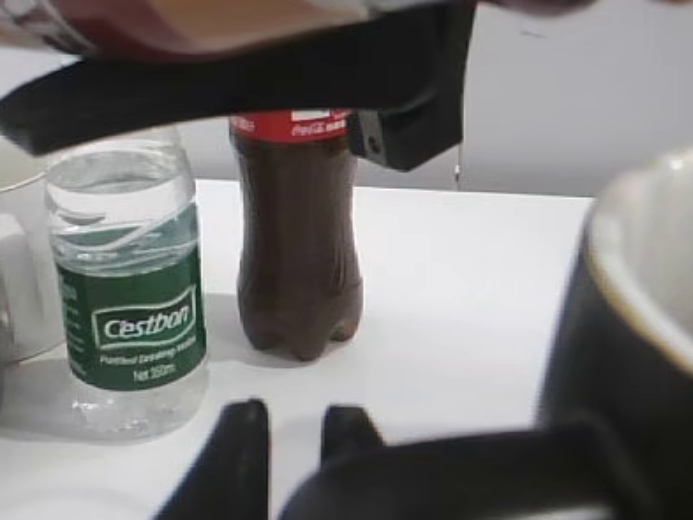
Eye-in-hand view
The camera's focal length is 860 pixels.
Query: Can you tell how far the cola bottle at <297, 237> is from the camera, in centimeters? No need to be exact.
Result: ~40 centimeters
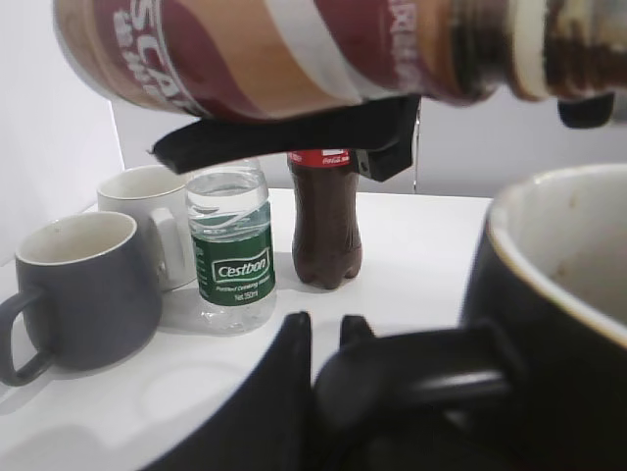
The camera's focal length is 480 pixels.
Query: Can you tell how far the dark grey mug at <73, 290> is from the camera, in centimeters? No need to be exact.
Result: ~31 centimeters
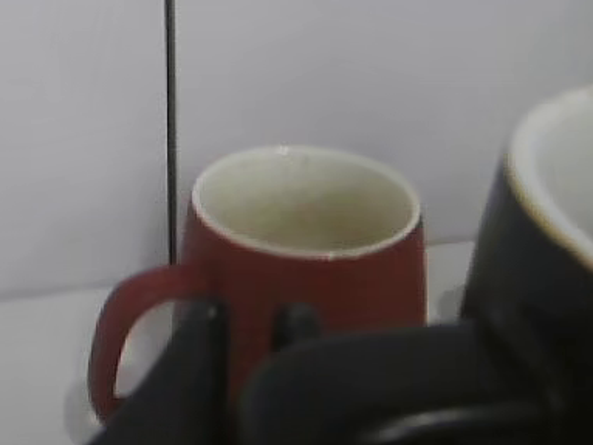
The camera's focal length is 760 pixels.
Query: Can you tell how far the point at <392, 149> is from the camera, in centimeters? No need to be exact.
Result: ~37 centimeters
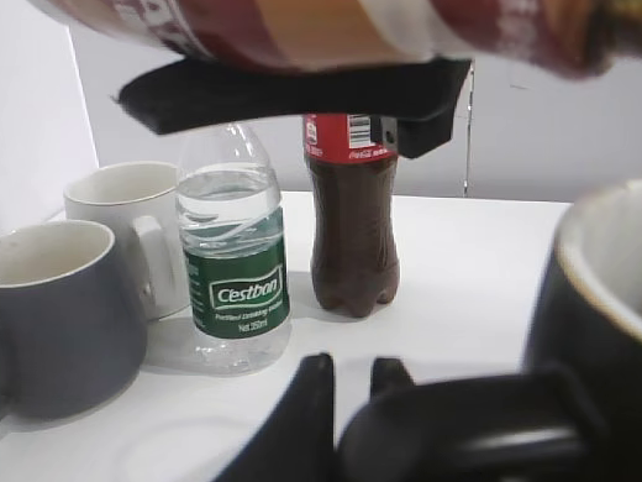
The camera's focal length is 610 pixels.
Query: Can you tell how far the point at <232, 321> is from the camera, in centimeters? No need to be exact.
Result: ~35 centimeters
